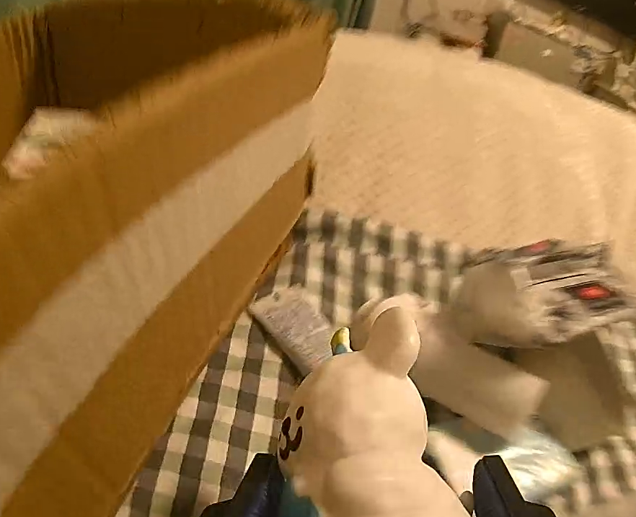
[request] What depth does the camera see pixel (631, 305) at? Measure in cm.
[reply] Estimated at 18.3 centimeters.
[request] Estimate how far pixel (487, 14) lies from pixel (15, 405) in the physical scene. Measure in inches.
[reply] I get 86.5 inches.
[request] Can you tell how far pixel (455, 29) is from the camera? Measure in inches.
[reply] Maybe 63.2 inches.
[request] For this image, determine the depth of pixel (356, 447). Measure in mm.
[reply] About 98 millimeters from the camera.
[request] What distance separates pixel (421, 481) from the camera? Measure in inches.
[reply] I'd say 3.7 inches.
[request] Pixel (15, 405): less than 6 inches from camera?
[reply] Yep.
